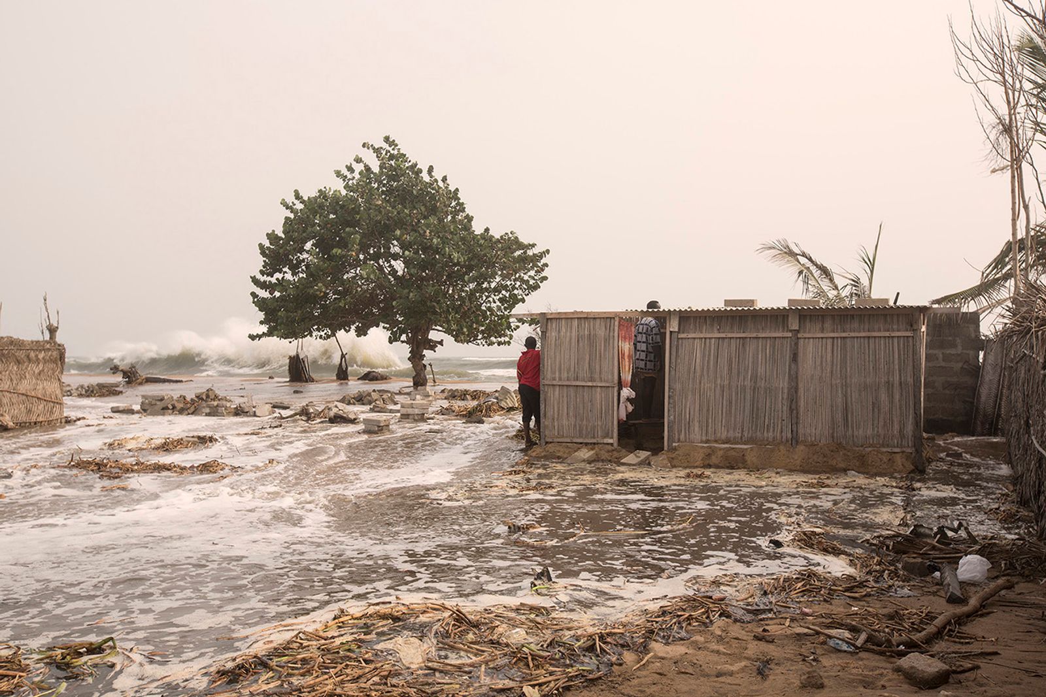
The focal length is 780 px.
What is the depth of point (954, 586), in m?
5.539
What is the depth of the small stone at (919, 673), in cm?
397.1
